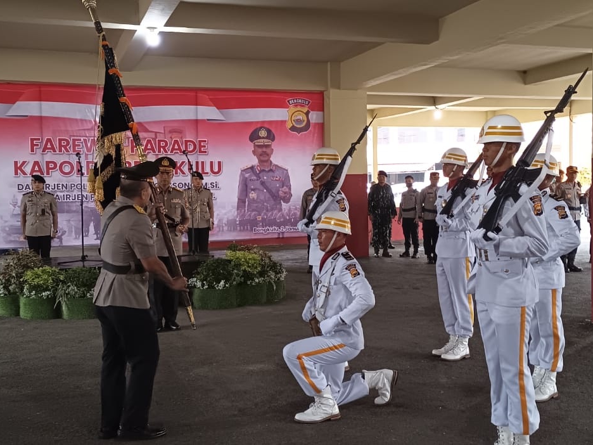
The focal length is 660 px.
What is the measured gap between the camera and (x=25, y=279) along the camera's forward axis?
26.4 ft

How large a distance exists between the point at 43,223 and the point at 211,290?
3593 millimetres

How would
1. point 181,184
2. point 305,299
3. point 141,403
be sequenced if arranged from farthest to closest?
point 181,184, point 305,299, point 141,403

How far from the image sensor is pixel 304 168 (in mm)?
14758

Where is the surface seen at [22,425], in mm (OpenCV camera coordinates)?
(-1793, 1325, 4352)

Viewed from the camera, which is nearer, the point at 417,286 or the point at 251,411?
the point at 251,411

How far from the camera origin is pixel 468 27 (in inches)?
387

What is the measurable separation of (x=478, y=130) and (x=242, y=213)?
1819 centimetres

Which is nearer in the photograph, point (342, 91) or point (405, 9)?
point (405, 9)

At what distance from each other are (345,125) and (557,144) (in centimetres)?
2528

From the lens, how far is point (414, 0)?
9.36 meters

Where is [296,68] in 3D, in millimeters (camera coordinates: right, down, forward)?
(-6, -3244, 14039)

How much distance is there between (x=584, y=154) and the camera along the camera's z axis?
33.9 metres

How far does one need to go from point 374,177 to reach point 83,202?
55.7ft

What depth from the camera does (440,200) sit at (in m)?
6.47

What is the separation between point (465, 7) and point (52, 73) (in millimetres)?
7608

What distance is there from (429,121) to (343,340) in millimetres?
20241

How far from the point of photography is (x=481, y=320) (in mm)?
3705

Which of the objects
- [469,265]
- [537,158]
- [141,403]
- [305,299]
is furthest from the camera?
[305,299]

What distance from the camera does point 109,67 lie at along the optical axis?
6.04m

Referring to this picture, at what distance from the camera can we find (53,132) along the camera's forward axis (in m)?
13.1

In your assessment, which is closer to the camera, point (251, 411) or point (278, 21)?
point (251, 411)

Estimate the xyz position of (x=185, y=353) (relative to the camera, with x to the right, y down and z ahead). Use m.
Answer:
(-1.03, 1.22, 6.21)
